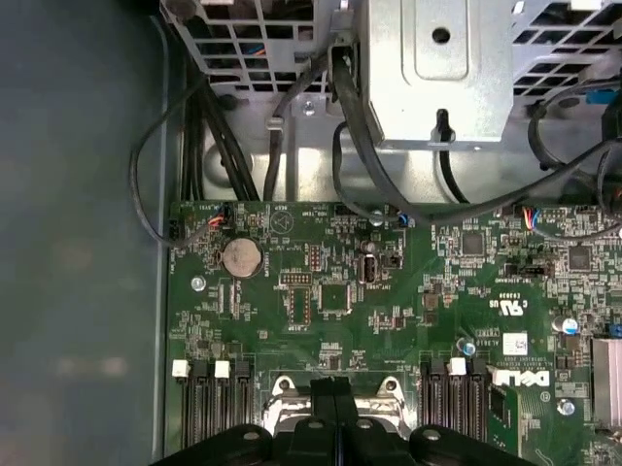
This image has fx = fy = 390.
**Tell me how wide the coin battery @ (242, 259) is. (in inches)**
0.8 inches.

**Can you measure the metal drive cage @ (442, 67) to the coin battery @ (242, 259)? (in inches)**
5.0 inches.

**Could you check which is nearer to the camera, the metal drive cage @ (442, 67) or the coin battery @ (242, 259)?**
The metal drive cage.

